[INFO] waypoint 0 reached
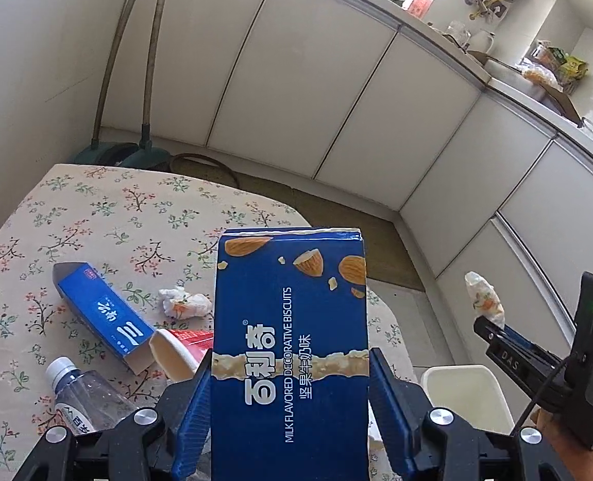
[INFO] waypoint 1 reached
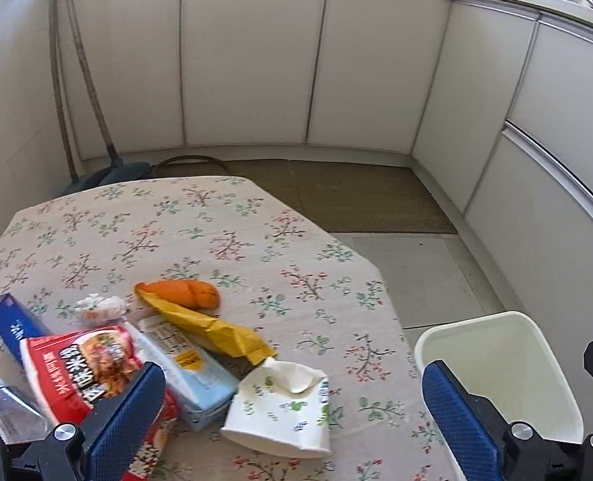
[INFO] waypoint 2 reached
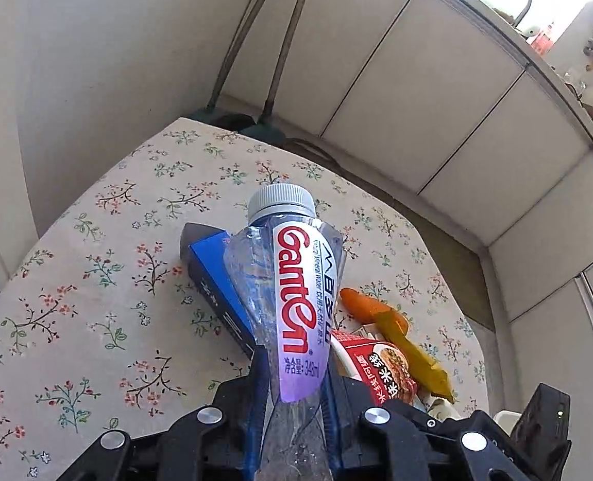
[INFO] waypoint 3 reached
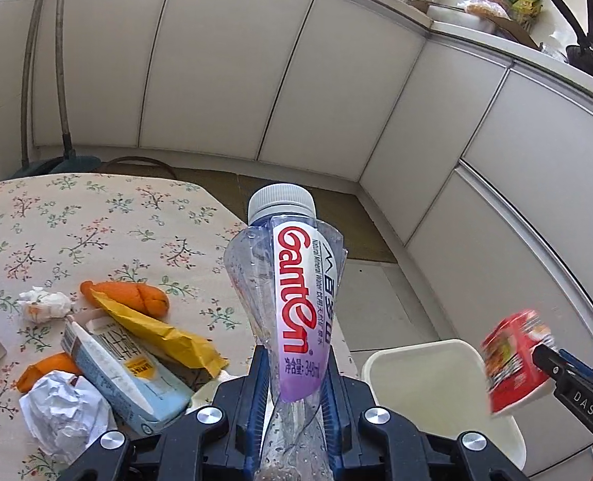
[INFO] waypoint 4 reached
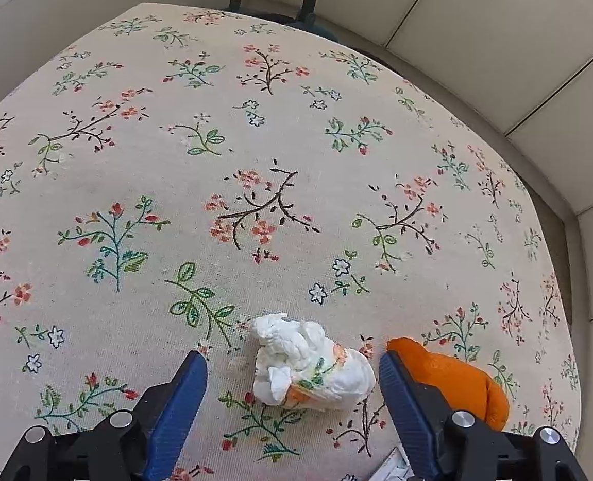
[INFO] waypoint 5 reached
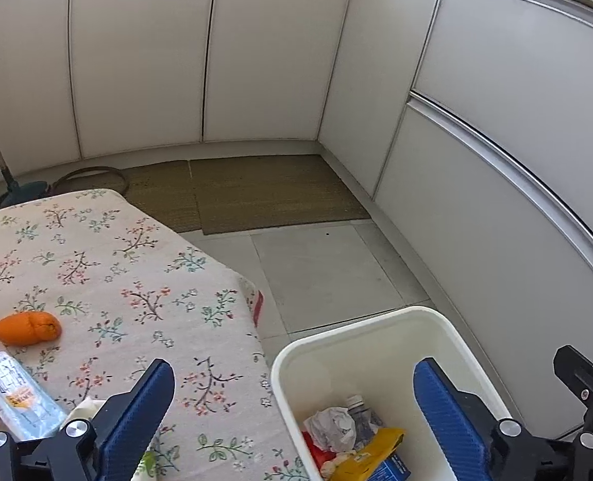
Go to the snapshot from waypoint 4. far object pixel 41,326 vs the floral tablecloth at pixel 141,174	floral tablecloth at pixel 141,174
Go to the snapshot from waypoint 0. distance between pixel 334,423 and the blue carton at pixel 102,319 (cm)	23.0
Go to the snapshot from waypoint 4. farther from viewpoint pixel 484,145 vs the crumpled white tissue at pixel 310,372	pixel 484,145
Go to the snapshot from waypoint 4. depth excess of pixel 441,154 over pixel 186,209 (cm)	7.5
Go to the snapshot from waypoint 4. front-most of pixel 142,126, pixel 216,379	pixel 216,379
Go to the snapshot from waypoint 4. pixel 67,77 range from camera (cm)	16.6
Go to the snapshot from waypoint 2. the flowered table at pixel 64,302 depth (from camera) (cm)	22.5
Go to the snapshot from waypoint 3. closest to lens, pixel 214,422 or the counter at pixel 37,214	pixel 214,422
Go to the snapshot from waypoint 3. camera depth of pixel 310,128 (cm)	102.1
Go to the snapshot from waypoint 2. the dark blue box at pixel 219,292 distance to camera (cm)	25.2
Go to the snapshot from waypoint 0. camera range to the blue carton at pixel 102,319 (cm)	23.2
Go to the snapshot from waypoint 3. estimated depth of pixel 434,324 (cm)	81.5
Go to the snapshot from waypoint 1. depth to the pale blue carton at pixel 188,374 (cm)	22.5
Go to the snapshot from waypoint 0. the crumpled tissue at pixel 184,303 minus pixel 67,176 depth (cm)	-9.0
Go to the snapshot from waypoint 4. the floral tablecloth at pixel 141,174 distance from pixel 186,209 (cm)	3.3
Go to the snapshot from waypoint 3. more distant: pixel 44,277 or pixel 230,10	pixel 230,10
